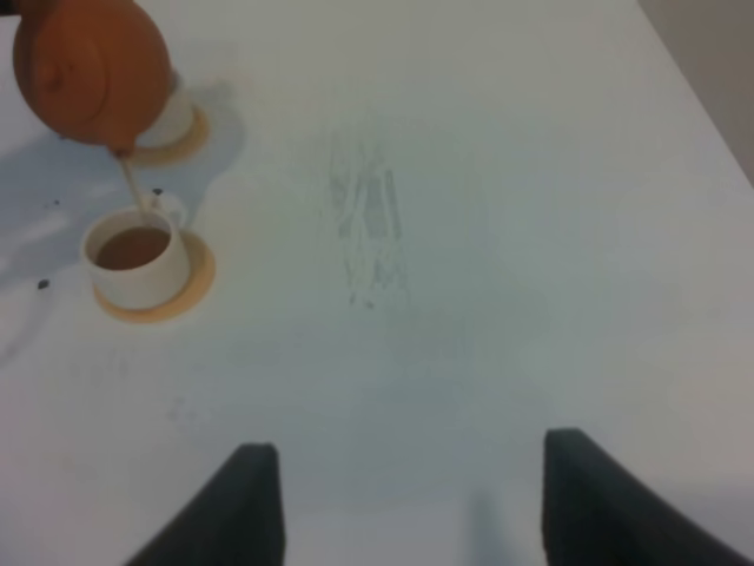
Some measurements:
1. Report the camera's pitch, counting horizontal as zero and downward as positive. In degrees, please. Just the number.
52
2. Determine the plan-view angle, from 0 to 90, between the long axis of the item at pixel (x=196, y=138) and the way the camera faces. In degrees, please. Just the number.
40
